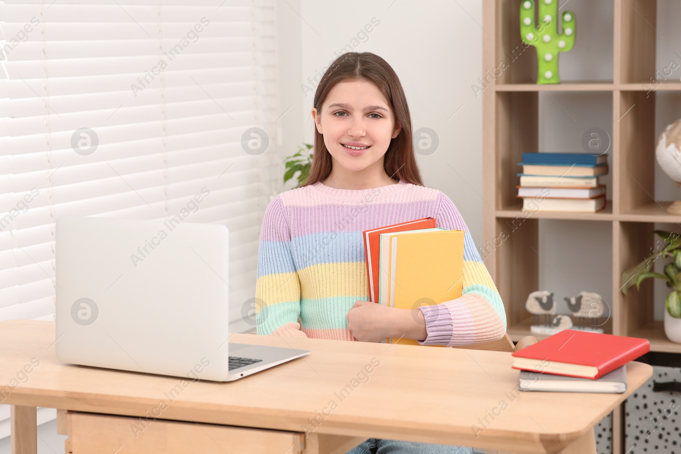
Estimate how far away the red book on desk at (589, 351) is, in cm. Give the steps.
Opposite edges: (512, 367), (649, 345)
True size: about 20.4 cm
Apparent size = sqrt((649 - 512)^2 + (367 - 345)^2) = 139 px
Focal length: about 1450 px
Depth = focal length * true size / apparent size = 1450 * 20.4 / 139 = 212.8 cm
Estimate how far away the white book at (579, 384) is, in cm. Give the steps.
Opposite edges: (518, 383), (626, 379)
True size: about 15.0 cm
Apparent size = sqrt((626 - 518)^2 + (383 - 379)^2) = 108 px
Depth = focal length * true size / apparent size = 1450 * 15.0 / 108 = 201.4 cm
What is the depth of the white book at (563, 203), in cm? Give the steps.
Opposite edges: (522, 206), (605, 203)
True size: about 28.5 cm
Apparent size = sqrt((605 - 522)^2 + (206 - 203)^2) = 83 px
Depth = focal length * true size / apparent size = 1450 * 28.5 / 83 = 497.9 cm
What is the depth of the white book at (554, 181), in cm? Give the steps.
Opposite edges: (519, 180), (598, 182)
True size: about 27.2 cm
Apparent size = sqrt((598 - 519)^2 + (182 - 180)^2) = 79 px
Depth = focal length * true size / apparent size = 1450 * 27.2 / 79 = 499.2 cm
